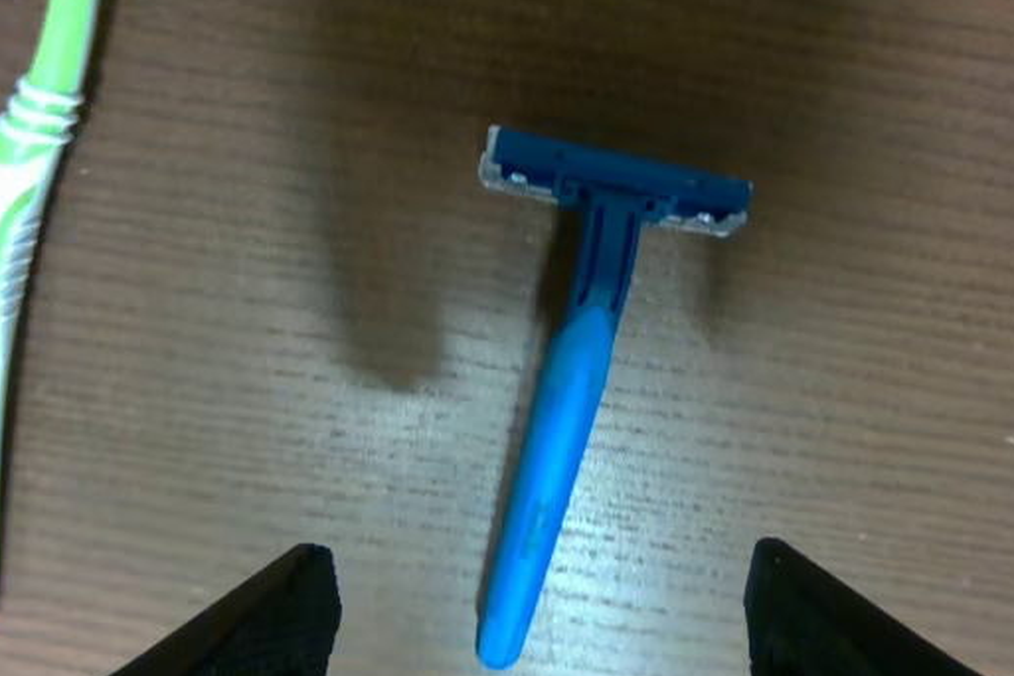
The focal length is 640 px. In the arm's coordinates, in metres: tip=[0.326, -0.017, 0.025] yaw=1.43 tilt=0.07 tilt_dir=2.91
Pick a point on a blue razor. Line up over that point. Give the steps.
Blue razor: pixel (631, 194)
Spot straight below the gripper: (518, 488)
Error right in the image ≈ 0.018 m
Error up in the image ≈ 0.052 m
Image right, in the arm's axes = (cos(yaw), sin(yaw)) = (cos(1.43), sin(1.43)) = (0.140, 0.990)
Image up, in the arm's axes = (-sin(yaw), cos(yaw)) = (-0.990, 0.140)
Move = error right * image right + error up * image up = 0.018 * (0.140, 0.990) + 0.052 * (-0.990, 0.140) = (-0.049, 0.025) m
Target = tip + move = (0.326, -0.017) + (-0.049, 0.025) = (0.277, 0.008) m
Length of the move = sqrt((-0.049)^2 + 0.025^2) = 0.055 m
Lined up to begin with (within 0.02 m)? 0.055 >= 0.02, so no
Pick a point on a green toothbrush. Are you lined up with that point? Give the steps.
Green toothbrush: pixel (8, 167)
Spot straight below the gripper: (518, 488)
Error right in the image ≈ -0.081 m
Error up in the image ≈ 0.055 m
Image right, in the arm's axes = (cos(yaw), sin(yaw)) = (cos(1.43), sin(1.43)) = (0.140, 0.990)
Image up, in the arm's axes = (-sin(yaw), cos(yaw)) = (-0.990, 0.140)
Move = error right * image right + error up * image up = -0.081 * (0.140, 0.990) + 0.055 * (-0.990, 0.140) = (-0.066, -0.072) m
Target = tip + move = (0.326, -0.017) + (-0.066, -0.072) = (0.260, -0.089) m
Length of the move = sqrt((-0.066)^2 + (-0.072)^2) = 0.098 m
Lined up (within 0.02 m)? 0.098 >= 0.02, so no
